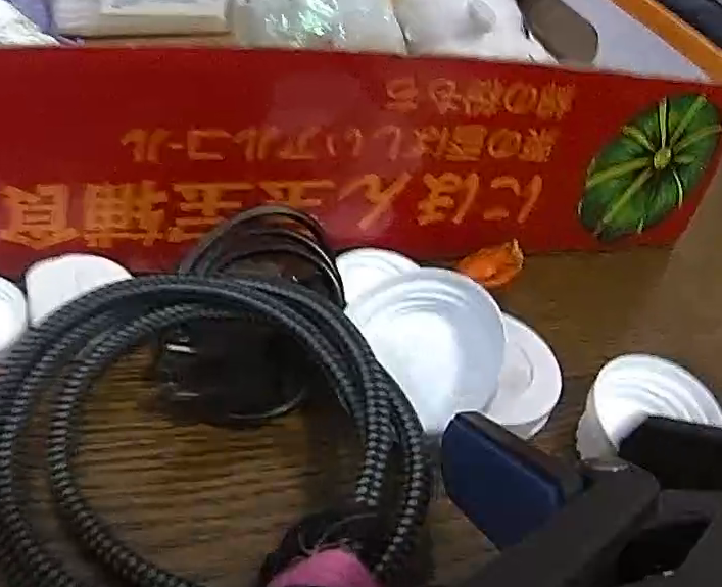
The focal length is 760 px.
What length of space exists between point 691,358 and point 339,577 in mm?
158

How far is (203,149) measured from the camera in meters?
0.17

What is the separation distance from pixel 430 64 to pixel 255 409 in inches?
3.60

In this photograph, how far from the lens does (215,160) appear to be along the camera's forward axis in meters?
0.18

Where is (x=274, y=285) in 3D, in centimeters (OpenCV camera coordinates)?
(-1.9, -0.2, 16.4)

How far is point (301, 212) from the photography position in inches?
7.67

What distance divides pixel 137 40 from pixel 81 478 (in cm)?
21.3

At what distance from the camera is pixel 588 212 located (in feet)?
0.80

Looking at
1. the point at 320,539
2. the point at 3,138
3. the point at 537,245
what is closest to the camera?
the point at 320,539

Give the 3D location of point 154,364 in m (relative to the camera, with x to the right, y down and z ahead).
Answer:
(-0.049, 0.018, 0.178)

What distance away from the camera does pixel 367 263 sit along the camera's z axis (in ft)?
0.68

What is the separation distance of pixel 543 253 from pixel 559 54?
121 mm

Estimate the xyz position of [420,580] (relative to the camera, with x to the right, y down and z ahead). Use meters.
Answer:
(0.014, 0.059, 0.149)

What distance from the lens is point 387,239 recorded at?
0.22 meters

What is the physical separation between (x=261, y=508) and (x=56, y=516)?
1.73 inches

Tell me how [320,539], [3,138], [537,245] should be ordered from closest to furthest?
1. [320,539]
2. [3,138]
3. [537,245]

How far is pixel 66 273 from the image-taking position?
6.96 inches

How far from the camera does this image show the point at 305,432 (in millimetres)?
176

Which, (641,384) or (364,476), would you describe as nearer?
(364,476)

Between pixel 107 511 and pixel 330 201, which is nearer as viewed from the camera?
pixel 107 511

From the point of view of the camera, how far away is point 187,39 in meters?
0.31

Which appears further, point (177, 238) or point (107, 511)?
point (177, 238)

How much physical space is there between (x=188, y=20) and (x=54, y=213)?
164mm
